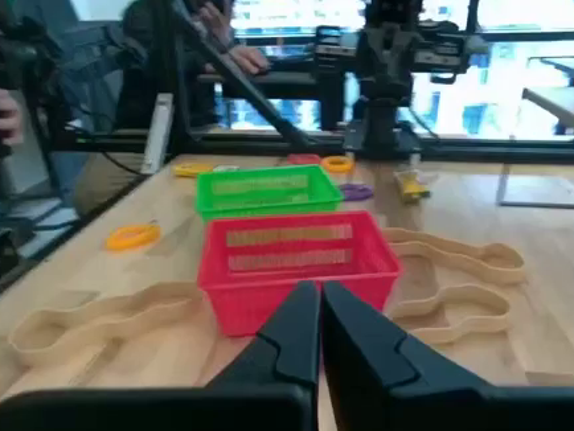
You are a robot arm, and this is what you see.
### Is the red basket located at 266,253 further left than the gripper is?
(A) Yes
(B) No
(A)

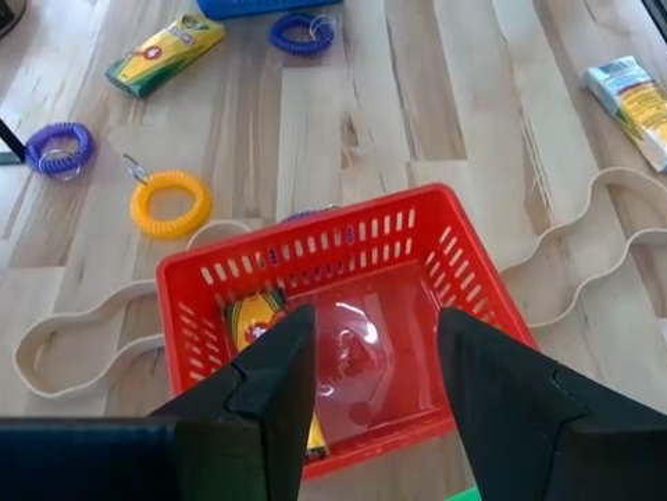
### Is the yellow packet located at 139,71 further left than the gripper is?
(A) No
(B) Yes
(B)

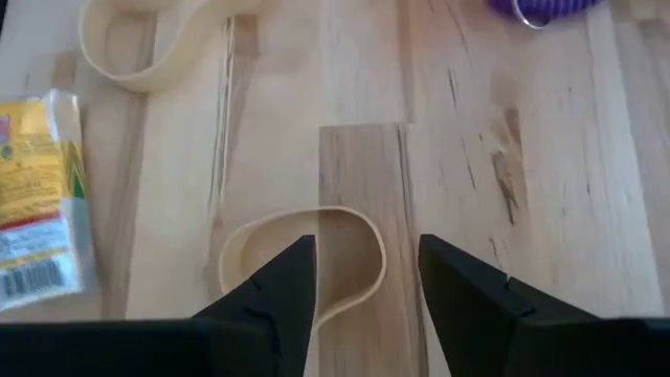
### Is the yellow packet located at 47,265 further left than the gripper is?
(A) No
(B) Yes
(B)

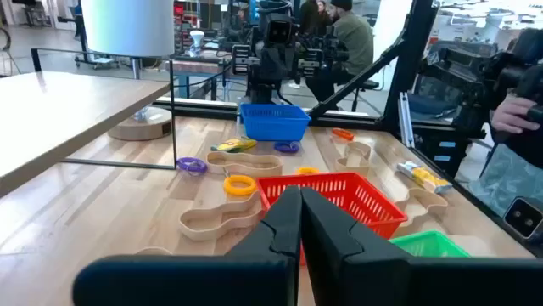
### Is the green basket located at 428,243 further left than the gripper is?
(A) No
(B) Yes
(A)

